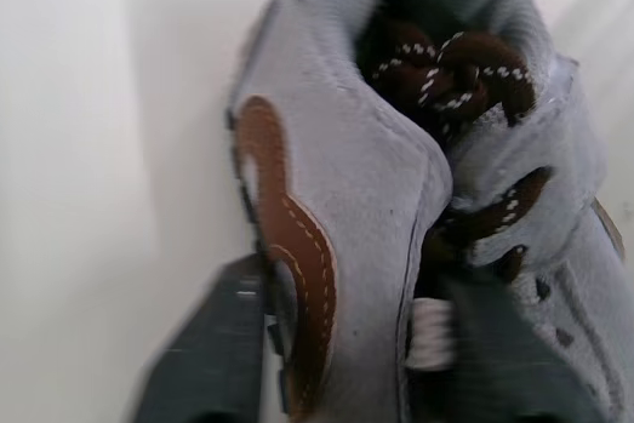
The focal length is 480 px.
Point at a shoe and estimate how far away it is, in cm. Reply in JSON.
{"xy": [355, 153], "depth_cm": 7.5}
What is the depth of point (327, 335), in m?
0.076
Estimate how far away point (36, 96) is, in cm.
11.4
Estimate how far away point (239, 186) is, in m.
0.115
